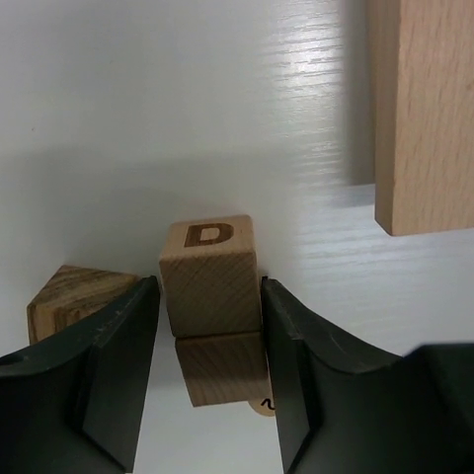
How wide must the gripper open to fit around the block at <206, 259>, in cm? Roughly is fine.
around 3 centimeters
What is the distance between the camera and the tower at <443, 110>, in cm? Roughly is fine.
around 10 centimeters
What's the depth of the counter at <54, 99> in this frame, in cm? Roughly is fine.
around 13 centimeters
